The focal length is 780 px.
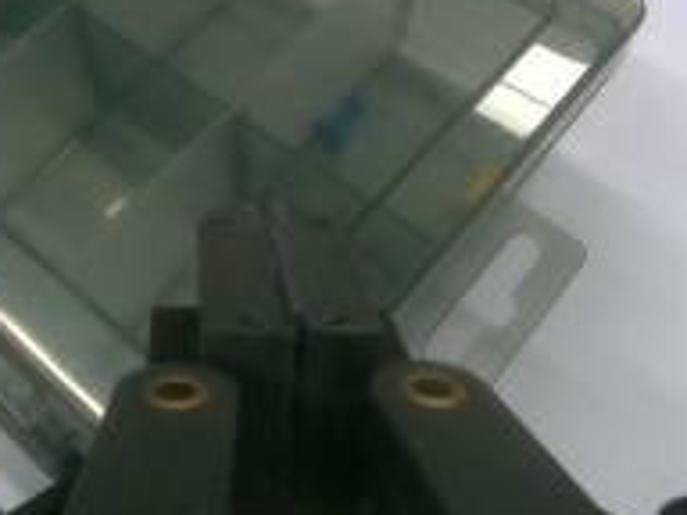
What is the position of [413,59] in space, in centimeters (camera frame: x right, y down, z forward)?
(1.7, -5.2, 20.7)

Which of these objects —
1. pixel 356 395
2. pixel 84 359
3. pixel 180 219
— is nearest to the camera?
pixel 356 395

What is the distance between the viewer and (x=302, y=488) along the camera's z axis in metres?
0.083

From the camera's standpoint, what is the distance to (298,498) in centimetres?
8.3

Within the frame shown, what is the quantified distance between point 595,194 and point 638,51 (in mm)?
47

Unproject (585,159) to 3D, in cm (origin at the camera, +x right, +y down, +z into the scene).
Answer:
(5.8, -2.5, 20.5)

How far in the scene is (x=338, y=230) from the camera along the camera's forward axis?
100 millimetres

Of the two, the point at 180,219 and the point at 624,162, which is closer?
the point at 180,219

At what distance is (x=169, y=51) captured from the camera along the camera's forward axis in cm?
20.7

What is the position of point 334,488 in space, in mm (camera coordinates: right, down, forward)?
(-1, 23, 82)

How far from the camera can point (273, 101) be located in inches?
6.53

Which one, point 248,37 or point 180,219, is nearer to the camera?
point 180,219

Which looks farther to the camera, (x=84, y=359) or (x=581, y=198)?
(x=581, y=198)

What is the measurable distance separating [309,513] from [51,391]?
53mm

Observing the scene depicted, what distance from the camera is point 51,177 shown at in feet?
0.620

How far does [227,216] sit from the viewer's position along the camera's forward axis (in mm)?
107

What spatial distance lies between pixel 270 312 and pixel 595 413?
0.384 ft

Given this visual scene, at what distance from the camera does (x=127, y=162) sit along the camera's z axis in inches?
7.60

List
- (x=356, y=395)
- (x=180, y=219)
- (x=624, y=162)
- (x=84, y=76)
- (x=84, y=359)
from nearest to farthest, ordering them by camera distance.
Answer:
(x=356, y=395)
(x=84, y=359)
(x=180, y=219)
(x=84, y=76)
(x=624, y=162)

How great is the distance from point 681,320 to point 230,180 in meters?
0.104

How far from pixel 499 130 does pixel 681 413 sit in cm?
7.3

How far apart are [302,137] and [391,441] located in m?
0.132

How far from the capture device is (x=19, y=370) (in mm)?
125
